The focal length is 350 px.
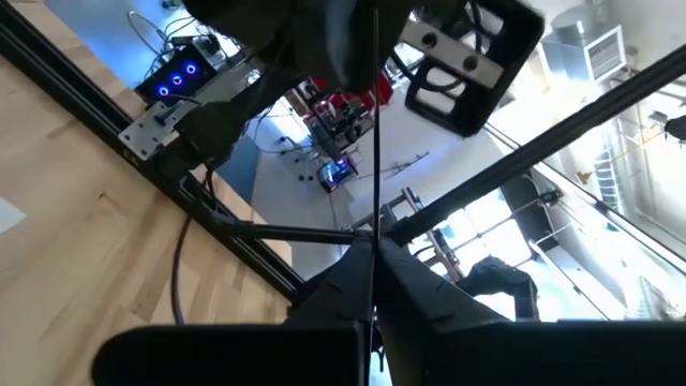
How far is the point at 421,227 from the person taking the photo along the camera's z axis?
2.162 feet

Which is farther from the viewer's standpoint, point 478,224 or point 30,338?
point 478,224

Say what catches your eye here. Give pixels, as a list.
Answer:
- thin dark strand (376, 128)

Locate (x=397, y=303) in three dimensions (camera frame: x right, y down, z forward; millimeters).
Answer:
(12, 24, 77)

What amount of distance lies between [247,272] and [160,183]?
0.22m

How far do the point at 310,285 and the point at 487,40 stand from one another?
2.095 ft

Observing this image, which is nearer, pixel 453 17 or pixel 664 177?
pixel 453 17

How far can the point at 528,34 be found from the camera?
141mm

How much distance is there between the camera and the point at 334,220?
4127 millimetres

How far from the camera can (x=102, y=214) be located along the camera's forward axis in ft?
1.42

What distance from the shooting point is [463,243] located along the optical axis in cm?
455.5

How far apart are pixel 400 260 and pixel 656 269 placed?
4.45 metres

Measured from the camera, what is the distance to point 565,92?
3.13 m

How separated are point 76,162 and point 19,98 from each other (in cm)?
9.6

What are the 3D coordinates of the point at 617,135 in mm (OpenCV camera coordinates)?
(2554, -564, 3222)

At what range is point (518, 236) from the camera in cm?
459.8

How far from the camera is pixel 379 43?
120mm
